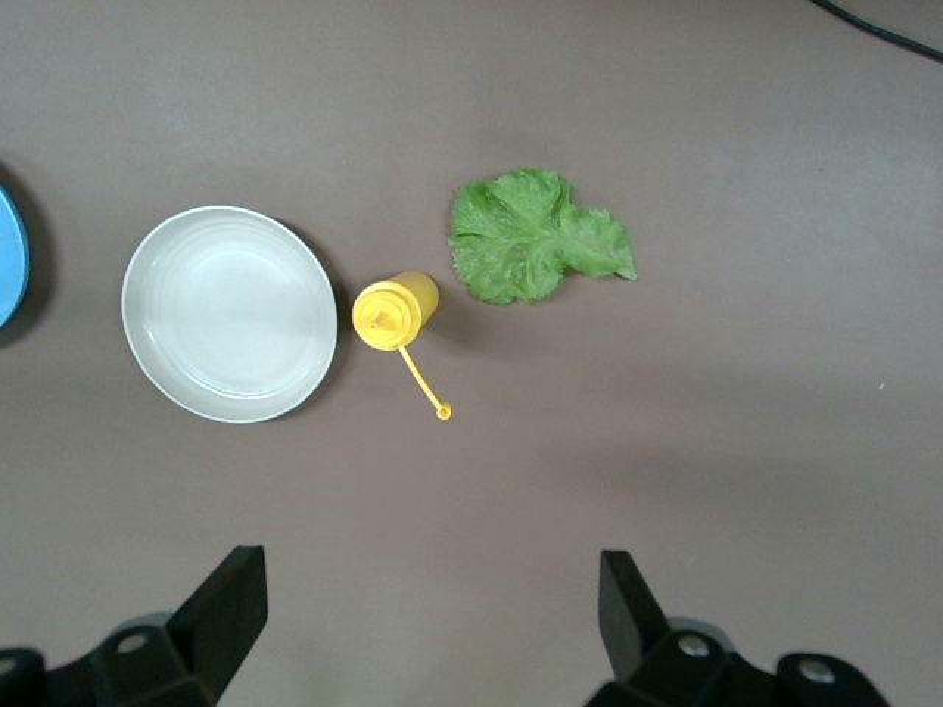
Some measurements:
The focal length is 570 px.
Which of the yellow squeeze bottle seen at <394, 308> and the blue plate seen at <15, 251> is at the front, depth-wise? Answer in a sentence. Of the blue plate seen at <15, 251> and the yellow squeeze bottle seen at <394, 308>, the one nearer the lens is the yellow squeeze bottle.
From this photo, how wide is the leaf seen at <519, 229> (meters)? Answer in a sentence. To fit around the leaf seen at <519, 229>, the fingers should spread 0.142 m.
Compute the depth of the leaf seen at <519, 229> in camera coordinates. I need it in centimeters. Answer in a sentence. The leaf seen at <519, 229> is at a depth of 49.6 cm.
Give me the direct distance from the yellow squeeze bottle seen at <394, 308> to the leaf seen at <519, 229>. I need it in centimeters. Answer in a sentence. The Euclidean distance from the yellow squeeze bottle seen at <394, 308> to the leaf seen at <519, 229> measures 17.0 cm.
